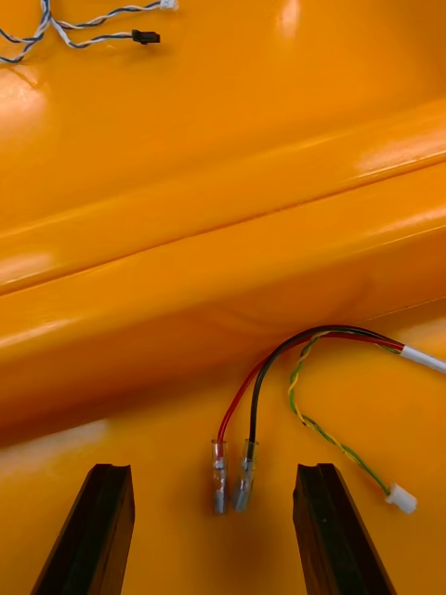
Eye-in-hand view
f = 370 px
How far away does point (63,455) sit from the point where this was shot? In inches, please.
The depth is 5.1 in.
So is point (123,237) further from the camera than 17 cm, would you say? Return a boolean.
false
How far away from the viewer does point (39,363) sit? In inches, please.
About 3.3 in.
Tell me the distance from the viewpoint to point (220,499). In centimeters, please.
That's 11.8 cm.
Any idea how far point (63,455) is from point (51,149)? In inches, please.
About 5.2 in.
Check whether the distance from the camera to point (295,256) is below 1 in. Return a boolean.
false
